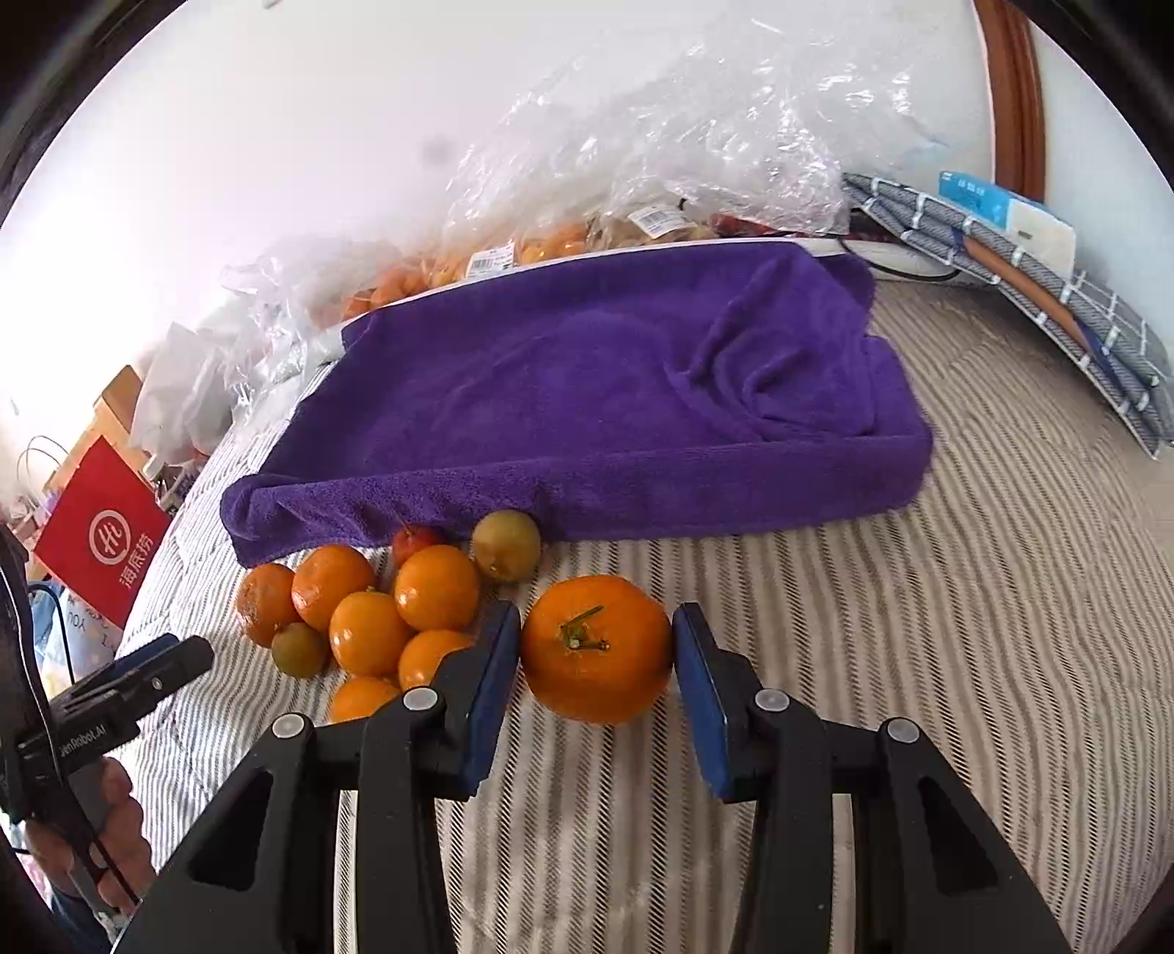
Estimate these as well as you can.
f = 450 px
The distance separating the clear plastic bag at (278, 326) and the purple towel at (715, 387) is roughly 39.0 cm.
